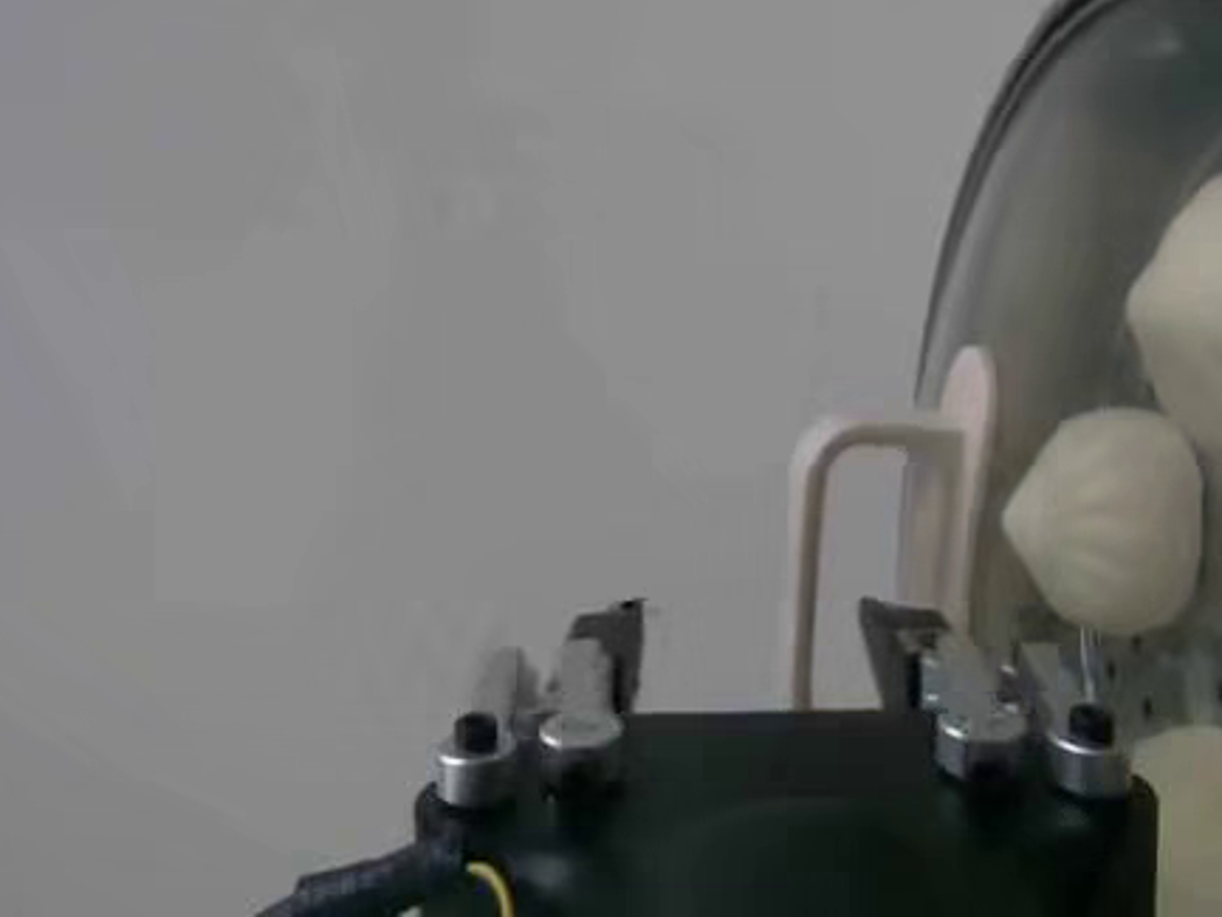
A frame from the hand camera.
A grasp on the baozi at (1102,512) requires a jaw opening of about 6.0 centimeters.
Along the camera's viewing axis, the baozi at (1102,512) is 28.8 centimeters out.
